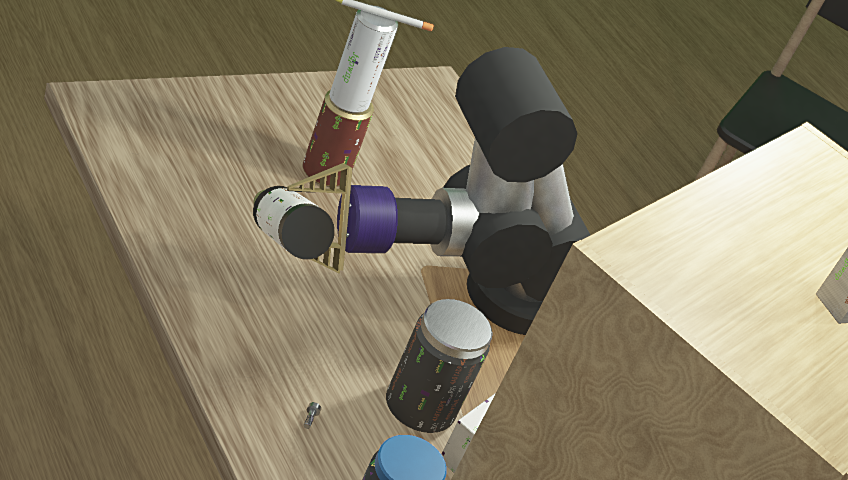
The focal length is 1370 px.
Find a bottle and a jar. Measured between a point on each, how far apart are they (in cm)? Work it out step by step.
Bottle: at (293, 222), depth: about 144.0 cm
Jar: at (439, 365), depth: about 146.8 cm
Offset in the image plane: about 21.8 cm
Depth offset = 146.8 - 144.0 = 2.8 cm
Total distance = sqrt(offset in the image plane^2 + depth offset^2) = sqrt(21.8^2 + 2.8^2) = 22.0 cm
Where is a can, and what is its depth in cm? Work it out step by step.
Position in the image: (335, 139)
Edge pixels: (313, 130), (360, 146)
Size in pixels = sqrt((360 - 313)^2 + (146 - 130)^2) = 50 px
True size: about 6.5 cm
Depth = focal length * true size / size in pixels = 1370 * 6.5 / 50 = 178.1 cm
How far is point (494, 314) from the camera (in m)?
1.706
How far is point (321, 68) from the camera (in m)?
3.739
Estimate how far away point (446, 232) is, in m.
1.581
